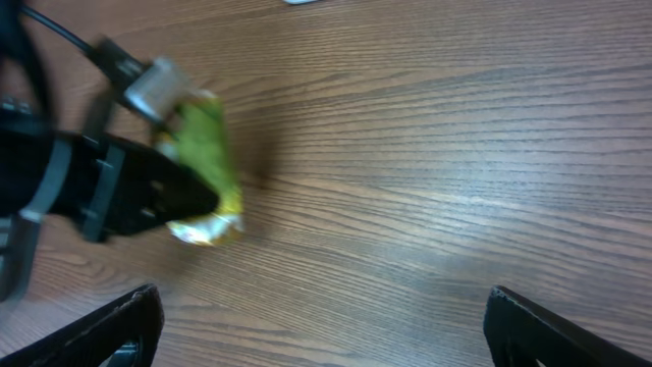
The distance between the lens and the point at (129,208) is 225 mm.
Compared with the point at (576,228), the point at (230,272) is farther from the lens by 131 mm.
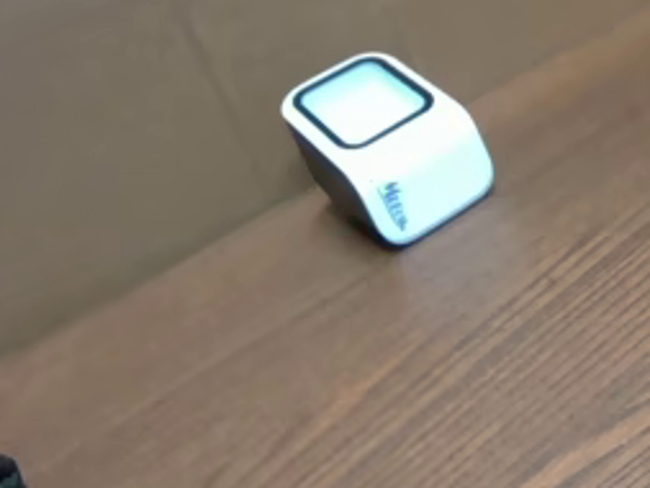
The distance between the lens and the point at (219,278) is 596 mm.
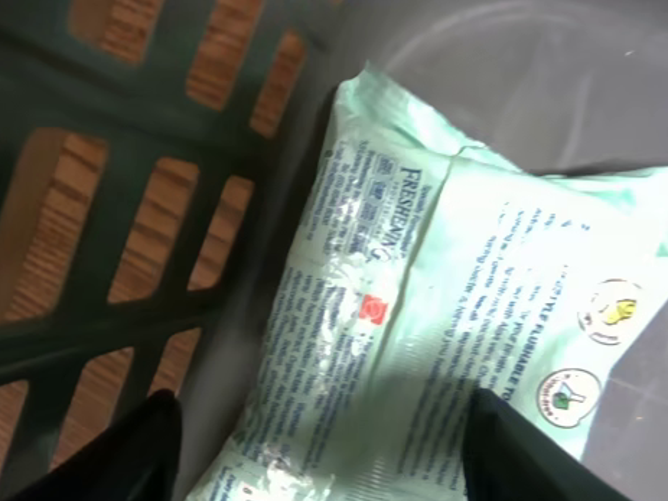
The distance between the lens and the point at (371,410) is 100 mm.
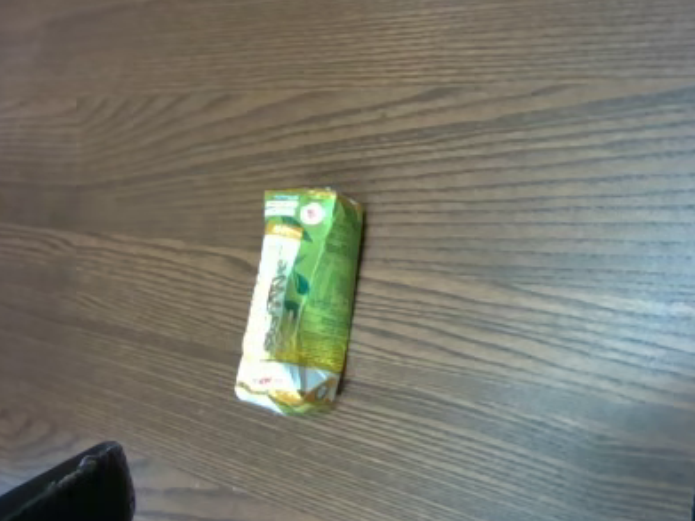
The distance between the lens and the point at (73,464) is 87 mm.
